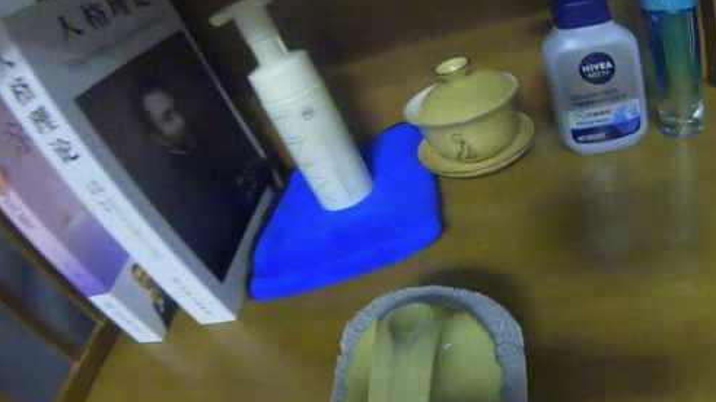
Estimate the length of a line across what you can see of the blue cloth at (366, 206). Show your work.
Actual size ≈ 13.2 cm
Opposite edges: (254, 256), (434, 176)
Apparent size = √((434 − 254)² + (256 − 176)²) = 197 px
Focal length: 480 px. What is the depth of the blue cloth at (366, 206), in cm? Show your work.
Depth = focal length × actual size ÷ apparent size = 480 × 13.2 ÷ 197 = 32.2 cm
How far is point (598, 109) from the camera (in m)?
0.274
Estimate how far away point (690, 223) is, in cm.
22.9
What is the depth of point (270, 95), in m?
0.275
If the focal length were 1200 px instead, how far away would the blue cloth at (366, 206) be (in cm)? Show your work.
Depth = focal length × actual size ÷ apparent size = 1200 × 13.2 ÷ 197 = 80.4 cm
